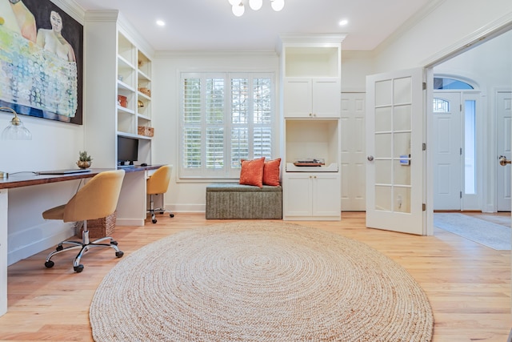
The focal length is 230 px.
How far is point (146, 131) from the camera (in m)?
3.80
